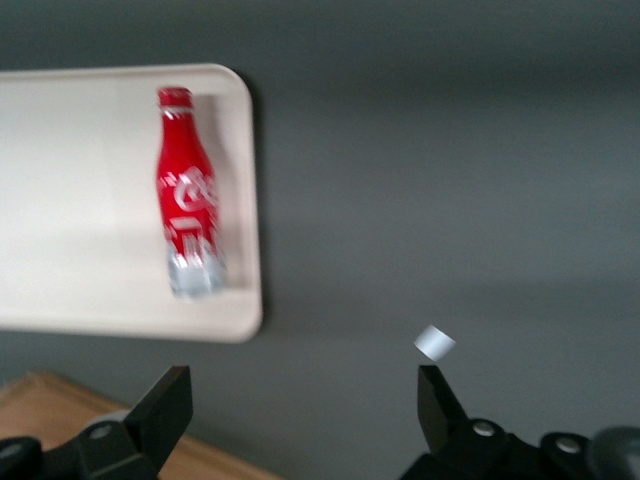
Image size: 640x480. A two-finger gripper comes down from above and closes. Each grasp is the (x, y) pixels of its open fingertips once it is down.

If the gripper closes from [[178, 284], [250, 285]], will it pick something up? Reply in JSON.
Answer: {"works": false, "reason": "off_balance"}

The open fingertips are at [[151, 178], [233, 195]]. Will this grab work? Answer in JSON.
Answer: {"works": true}

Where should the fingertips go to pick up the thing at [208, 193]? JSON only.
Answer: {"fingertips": [[153, 191], [236, 207]]}

